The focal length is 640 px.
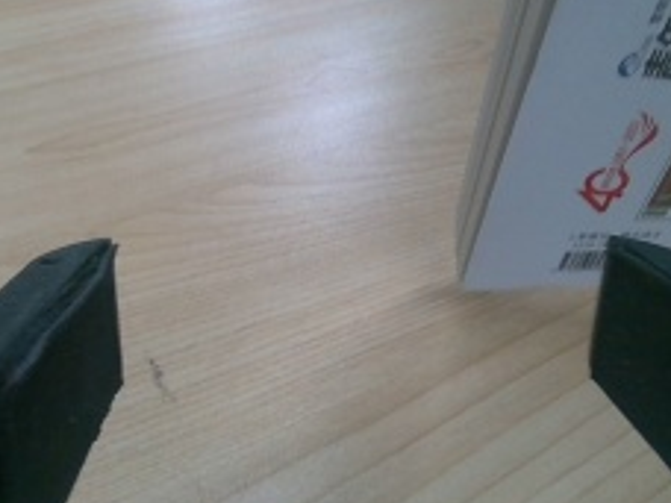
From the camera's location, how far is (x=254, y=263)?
0.211 meters

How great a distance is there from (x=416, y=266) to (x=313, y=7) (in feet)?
0.612

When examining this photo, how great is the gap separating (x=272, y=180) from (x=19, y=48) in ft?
0.482

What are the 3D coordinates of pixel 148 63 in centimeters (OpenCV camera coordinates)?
(-8.6, -8.7, 28.5)

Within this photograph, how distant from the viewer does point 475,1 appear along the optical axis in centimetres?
36.7

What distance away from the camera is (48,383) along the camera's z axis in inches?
2.68

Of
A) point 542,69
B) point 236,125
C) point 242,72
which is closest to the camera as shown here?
point 542,69

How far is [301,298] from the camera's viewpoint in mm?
204

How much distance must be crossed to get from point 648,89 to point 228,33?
8.37 inches

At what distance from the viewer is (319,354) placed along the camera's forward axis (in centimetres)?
19.0

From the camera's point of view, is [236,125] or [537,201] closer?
[537,201]

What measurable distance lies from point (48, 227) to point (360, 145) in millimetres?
124

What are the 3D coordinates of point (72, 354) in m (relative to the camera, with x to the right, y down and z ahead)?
(-0.032, 0.012, 0.075)

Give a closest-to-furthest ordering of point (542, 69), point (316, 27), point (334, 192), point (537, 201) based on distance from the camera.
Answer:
point (542, 69)
point (537, 201)
point (334, 192)
point (316, 27)

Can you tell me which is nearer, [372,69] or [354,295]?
[354,295]

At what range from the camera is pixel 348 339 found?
0.642 feet

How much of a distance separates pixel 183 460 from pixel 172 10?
0.245 meters

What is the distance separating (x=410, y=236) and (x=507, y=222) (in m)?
0.053

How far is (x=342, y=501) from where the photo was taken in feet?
0.530

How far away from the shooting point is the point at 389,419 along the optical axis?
0.179 meters

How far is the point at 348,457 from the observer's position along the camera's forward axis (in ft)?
0.557

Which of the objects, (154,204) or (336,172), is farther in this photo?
(336,172)

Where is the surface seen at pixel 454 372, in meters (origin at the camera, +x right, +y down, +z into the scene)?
(0.035, 0.036, 0.193)
